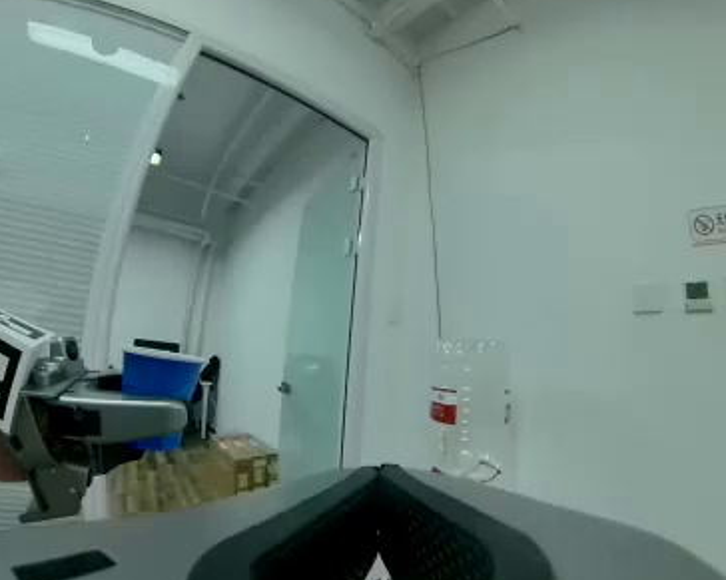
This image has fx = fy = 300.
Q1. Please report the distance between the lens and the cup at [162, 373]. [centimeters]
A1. 20

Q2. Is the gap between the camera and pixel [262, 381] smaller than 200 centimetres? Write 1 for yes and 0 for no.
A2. 0

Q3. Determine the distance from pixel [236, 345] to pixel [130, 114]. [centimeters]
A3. 277

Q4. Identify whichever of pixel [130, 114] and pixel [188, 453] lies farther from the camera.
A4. pixel [188, 453]

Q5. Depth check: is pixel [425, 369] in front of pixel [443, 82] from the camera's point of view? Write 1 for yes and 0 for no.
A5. 1

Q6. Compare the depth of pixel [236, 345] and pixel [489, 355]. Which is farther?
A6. pixel [236, 345]

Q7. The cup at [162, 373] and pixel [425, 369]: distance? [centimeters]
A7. 117

